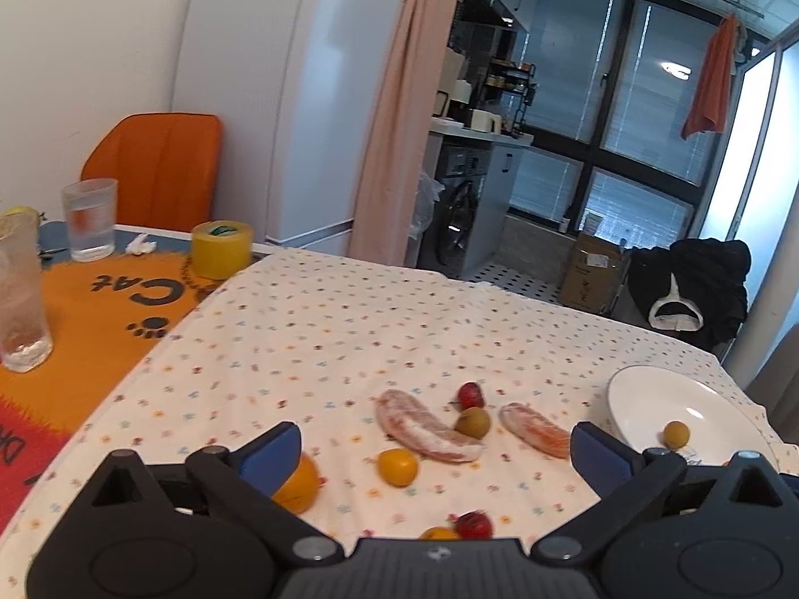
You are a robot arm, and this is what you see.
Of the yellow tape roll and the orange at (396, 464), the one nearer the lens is the orange.
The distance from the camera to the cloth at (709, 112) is 1543 millimetres.
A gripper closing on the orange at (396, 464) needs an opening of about 27 millimetres.
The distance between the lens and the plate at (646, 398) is 393 millimetres.
